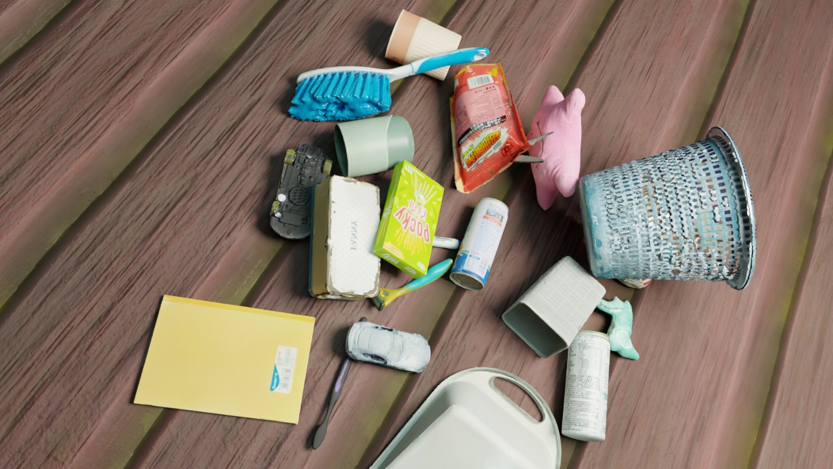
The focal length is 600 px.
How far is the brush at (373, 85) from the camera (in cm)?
93.2
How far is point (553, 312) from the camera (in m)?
0.819
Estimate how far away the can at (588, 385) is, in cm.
84.4
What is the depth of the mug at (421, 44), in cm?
100.2
